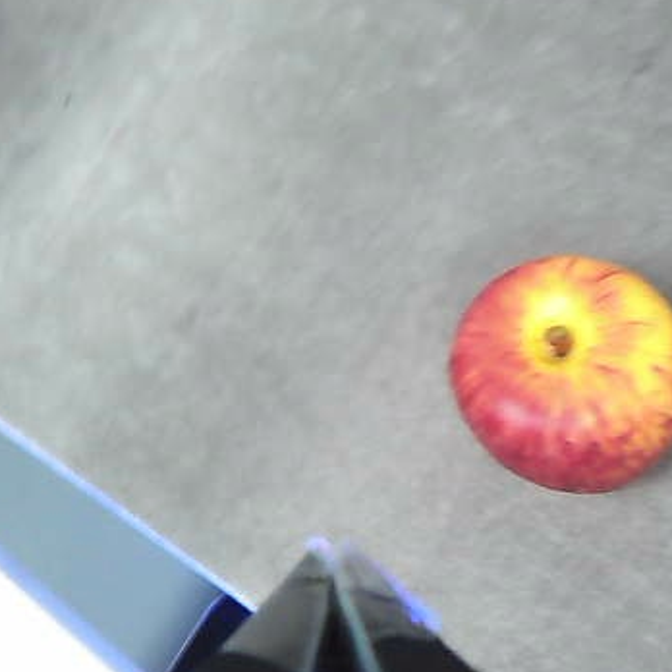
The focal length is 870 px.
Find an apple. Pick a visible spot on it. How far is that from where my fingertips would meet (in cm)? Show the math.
Where the fingertips would meet: pixel (333, 570), depth: about 13.4 cm
Apple: pixel (574, 365), depth: about 25.2 cm
Ahead = object depth - fingertip depth = 25.2 - 13.4 = 11.8 cm
Right of the fingertips: about 7.0 cm
Down from the fingertips: about -3.7 cm
Straight-line distance = sqrt(ahead^2 + right^2 + down^2) = sqrt(11.8^2 + 7.0^2 + (-3.7)^2) = 14.2 cm
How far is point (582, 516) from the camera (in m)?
0.300
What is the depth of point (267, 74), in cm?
40.7
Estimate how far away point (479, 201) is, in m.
0.348
